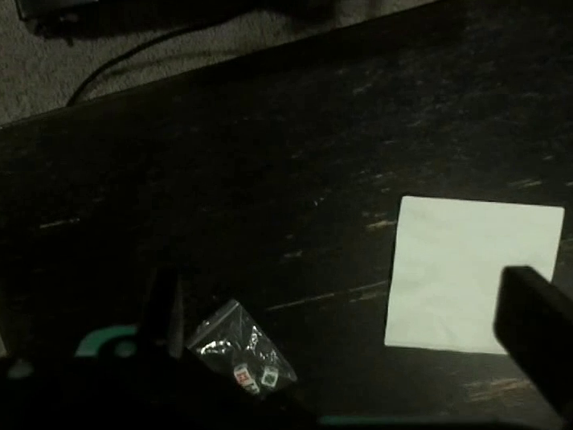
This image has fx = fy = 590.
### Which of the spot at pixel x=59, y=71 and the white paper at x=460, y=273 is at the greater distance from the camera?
The spot at pixel x=59, y=71.

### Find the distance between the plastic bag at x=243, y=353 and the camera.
Approx. 657 mm.

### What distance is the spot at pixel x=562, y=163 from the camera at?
Approx. 614 mm.

